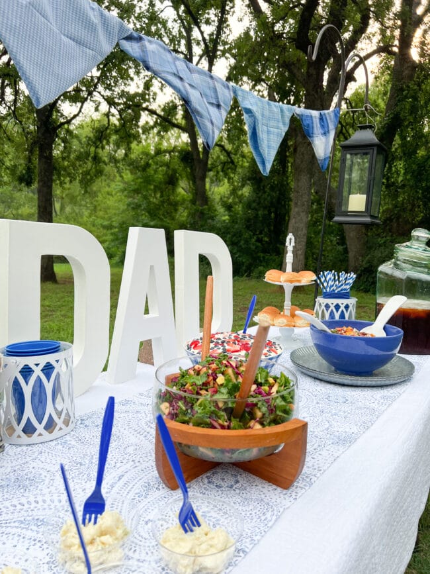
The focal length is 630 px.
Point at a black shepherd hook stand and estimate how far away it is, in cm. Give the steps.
Location: (339, 101)
Edges: (313, 302), (339, 32)
Size in the image = sqrt((339 - 313)**2 + (302 - 32)**2) = 271 px
Physical size ~ 108.8 cm
Depth = focal length * physical size / size in the image = 630 * 108.8 / 271 = 252.9 cm
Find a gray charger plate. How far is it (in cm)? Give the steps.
Location: (333, 375)
Edges: (291, 361), (410, 377)
Size in the image = sqrt((410 - 291)**2 + (377 - 361)**2) = 120 px
Physical size ~ 30.1 cm
Depth = focal length * physical size / size in the image = 630 * 30.1 / 120 = 158.0 cm
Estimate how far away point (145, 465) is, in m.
1.11
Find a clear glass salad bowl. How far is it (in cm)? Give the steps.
Location: (221, 406)
Edges: (153, 399), (296, 416)
Size in the image = sqrt((296 - 153)**2 + (416 - 399)**2) = 144 px
Physical size ~ 23.4 cm
Depth = focal length * physical size / size in the image = 630 * 23.4 / 144 = 102.4 cm
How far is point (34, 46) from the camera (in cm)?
141.2
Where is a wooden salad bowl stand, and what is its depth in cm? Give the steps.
Location: (235, 439)
Edges: (155, 451), (305, 450)
Size in the image = sqrt((305 - 155)**2 + (451 - 450)**2) = 150 px
Physical size ~ 24.3 cm
Depth = focal length * physical size / size in the image = 630 * 24.3 / 150 = 102.1 cm
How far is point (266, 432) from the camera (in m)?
0.99
